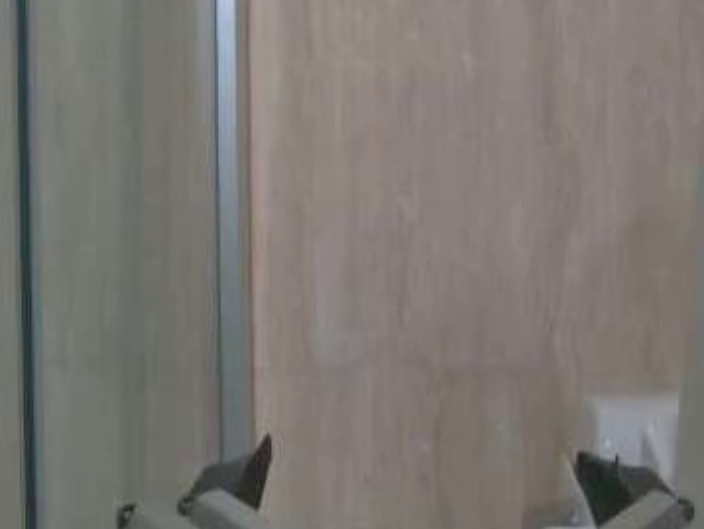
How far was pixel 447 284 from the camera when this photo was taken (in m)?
0.74

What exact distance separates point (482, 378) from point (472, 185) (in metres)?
0.17

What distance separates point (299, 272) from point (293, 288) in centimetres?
1.6

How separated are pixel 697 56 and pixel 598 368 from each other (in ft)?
0.97

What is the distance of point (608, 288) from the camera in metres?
0.72

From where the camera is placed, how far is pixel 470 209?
0.74 metres

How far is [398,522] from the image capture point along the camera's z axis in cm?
74.1

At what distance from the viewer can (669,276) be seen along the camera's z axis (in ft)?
2.32

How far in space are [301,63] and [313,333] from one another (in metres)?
0.25

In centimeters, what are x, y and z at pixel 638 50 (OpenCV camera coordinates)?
(33.6, -18.8, 71.3)

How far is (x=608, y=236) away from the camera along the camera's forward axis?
2.354 feet

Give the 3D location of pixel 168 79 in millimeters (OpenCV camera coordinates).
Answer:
(-215, -163, 766)

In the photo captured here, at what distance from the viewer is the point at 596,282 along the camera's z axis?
0.72m

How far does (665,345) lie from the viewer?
709 millimetres

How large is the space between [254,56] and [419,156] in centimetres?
22.1

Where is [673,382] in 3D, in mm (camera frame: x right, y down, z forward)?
(377, 104, 707)

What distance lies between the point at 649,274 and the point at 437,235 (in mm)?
251

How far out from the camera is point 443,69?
0.75m
